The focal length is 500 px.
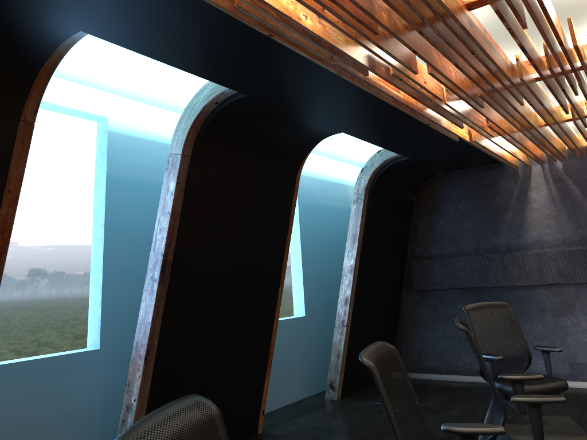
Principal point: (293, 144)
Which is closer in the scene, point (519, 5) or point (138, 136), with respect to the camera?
point (519, 5)

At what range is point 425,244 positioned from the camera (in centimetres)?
797

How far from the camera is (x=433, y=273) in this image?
25.6ft

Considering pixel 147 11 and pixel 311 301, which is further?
pixel 311 301

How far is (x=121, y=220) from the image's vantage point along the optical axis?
506 cm

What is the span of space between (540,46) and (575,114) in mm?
942

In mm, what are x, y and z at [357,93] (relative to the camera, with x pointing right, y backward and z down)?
(543, -4237, -430)

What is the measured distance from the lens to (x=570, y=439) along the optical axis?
2872mm

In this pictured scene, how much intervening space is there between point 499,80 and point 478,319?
2.39 m

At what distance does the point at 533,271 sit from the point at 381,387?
19.0 feet

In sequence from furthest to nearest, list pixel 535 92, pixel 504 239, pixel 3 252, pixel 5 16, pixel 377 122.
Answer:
pixel 504 239 > pixel 377 122 > pixel 535 92 > pixel 3 252 > pixel 5 16

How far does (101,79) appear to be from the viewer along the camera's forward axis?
4.92 meters

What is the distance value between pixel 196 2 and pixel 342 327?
5297mm

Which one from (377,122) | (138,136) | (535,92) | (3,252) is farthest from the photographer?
(138,136)

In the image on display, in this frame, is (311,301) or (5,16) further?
(311,301)

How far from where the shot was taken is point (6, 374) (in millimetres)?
3937

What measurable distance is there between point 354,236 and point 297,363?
1.89m

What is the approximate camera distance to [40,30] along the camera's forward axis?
115 inches

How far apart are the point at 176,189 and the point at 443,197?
16.4ft

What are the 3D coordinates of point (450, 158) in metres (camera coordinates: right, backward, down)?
(2.18, -6.96, 0.20)

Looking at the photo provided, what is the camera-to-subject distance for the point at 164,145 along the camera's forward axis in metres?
5.72

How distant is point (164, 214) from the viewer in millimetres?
4294

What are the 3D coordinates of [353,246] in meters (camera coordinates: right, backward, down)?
(0.83, -6.87, 1.39)
